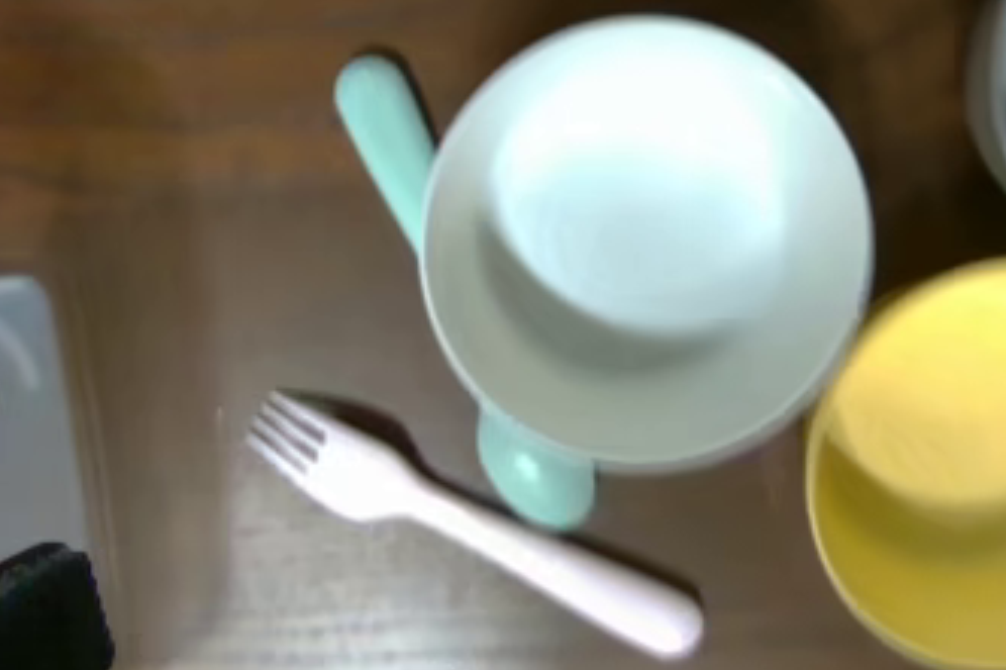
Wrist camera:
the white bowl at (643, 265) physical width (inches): 5
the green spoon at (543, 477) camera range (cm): 31
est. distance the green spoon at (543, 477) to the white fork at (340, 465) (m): 0.06
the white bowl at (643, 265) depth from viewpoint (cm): 31
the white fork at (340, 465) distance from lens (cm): 31
